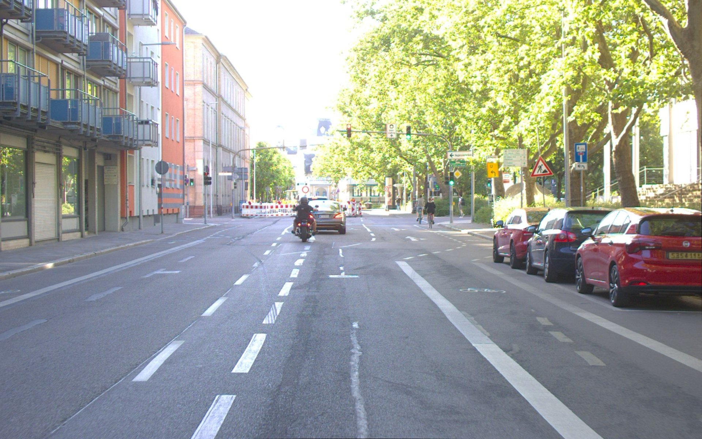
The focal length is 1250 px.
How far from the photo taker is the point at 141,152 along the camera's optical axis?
185 feet

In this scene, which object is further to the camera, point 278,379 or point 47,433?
point 278,379

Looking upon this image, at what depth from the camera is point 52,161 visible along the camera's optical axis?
4008 cm

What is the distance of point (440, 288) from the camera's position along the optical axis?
71.5ft

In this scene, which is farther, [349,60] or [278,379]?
[349,60]

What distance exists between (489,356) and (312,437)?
4.72 meters

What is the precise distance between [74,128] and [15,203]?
290cm

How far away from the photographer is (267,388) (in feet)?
33.6

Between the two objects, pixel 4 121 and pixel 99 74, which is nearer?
pixel 4 121

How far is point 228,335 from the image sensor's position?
1419cm

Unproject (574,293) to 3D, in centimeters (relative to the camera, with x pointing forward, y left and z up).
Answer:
(2128, -384, -133)

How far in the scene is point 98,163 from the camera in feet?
161

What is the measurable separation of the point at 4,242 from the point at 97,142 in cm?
1310

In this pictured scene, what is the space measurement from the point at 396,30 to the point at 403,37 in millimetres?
1972

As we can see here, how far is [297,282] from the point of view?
23.1 meters

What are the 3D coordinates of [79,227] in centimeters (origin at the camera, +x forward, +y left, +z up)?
(4420, 950, -43)

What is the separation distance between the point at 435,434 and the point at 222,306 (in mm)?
9951

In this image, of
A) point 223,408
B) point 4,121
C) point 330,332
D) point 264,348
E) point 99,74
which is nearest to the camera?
point 223,408

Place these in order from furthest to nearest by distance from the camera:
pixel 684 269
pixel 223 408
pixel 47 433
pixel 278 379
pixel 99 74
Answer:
1. pixel 99 74
2. pixel 684 269
3. pixel 278 379
4. pixel 223 408
5. pixel 47 433

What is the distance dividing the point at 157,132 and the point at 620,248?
127 ft

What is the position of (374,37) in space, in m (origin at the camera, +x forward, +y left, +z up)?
(62.68, -1.29, 8.82)

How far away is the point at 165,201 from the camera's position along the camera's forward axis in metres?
64.3

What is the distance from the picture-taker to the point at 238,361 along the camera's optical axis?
11.9m
